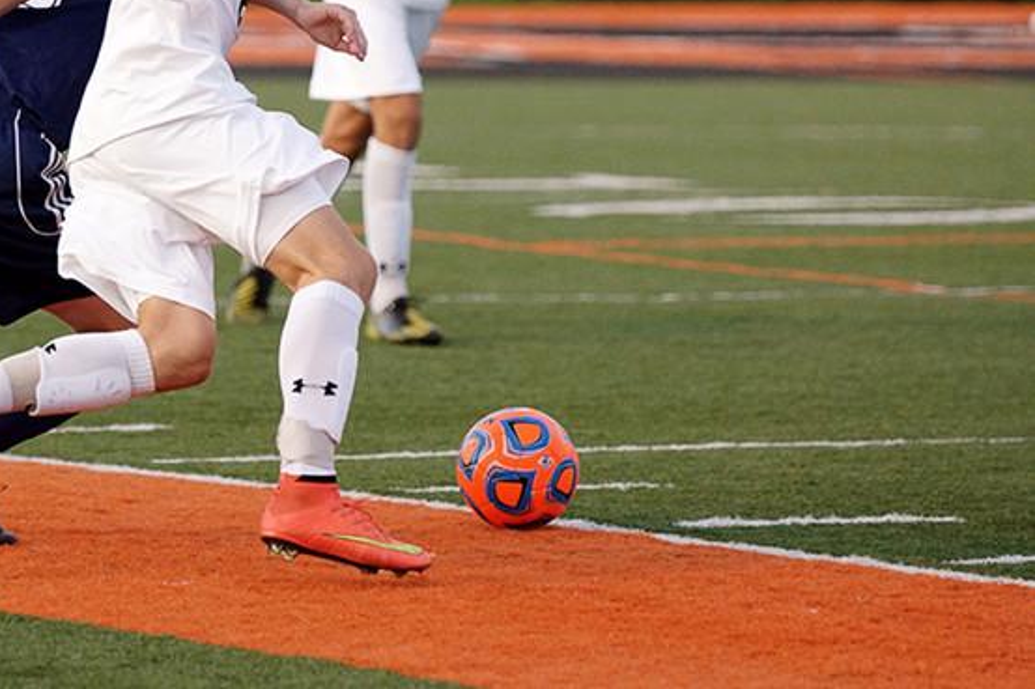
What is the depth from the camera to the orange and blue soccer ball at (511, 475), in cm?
1476.6
